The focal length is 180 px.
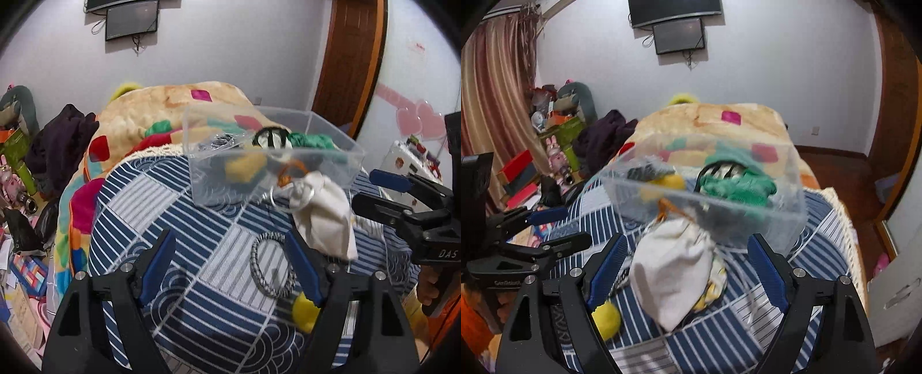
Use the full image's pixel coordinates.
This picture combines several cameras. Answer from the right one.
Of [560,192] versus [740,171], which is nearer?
[740,171]

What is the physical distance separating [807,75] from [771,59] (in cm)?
35.3

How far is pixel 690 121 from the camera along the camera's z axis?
708mm

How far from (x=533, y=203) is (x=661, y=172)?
2.659ft

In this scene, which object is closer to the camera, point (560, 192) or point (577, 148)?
point (560, 192)

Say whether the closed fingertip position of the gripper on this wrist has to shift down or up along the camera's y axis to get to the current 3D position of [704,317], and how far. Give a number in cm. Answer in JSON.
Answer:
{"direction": "down", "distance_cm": 8.6}

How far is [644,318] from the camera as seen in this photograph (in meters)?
0.14

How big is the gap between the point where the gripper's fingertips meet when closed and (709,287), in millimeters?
60

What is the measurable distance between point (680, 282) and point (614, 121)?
85.4 centimetres

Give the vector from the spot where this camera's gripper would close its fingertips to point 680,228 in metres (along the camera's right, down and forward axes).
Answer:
(-0.006, -0.002, 0.034)

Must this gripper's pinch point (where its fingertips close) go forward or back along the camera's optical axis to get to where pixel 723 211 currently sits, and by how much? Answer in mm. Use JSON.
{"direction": "forward", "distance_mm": 37}

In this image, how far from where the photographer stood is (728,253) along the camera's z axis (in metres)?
0.20

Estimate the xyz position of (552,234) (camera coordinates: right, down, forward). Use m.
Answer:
(-0.234, 0.075, 0.241)

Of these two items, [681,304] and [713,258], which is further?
[713,258]

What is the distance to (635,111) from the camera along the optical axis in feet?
5.02

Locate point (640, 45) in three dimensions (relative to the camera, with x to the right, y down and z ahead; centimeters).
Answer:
(-39.2, -125.4, 110.1)

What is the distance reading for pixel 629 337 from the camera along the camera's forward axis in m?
0.13

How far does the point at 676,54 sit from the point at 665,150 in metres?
1.31

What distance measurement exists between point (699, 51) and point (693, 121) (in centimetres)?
93.0

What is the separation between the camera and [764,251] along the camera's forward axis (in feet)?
0.28

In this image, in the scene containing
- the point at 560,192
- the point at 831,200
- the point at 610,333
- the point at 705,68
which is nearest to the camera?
the point at 610,333

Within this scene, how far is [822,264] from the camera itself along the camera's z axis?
153 millimetres

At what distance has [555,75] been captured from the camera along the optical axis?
126.4 cm

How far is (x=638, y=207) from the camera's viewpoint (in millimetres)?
224

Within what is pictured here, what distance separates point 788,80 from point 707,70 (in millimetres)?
712

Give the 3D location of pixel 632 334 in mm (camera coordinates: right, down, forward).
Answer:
(-54, 143, 131)

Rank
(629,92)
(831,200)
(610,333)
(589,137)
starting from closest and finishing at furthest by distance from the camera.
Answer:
1. (610,333)
2. (831,200)
3. (589,137)
4. (629,92)
